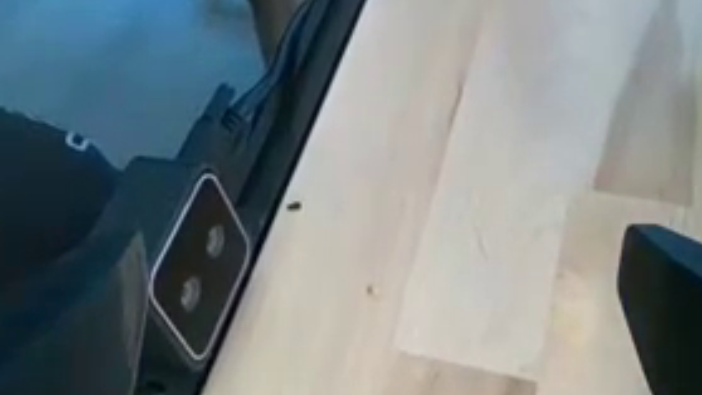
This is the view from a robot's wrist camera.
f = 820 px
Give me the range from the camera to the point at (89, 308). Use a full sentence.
The camera is separated from the point at (89, 308) by 8.4 cm.
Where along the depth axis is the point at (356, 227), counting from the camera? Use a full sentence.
From where the picture was taken, the point at (356, 227) is about 27.6 cm away.
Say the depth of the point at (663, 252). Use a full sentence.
Looking through the camera, the point at (663, 252) is about 9.8 cm away.
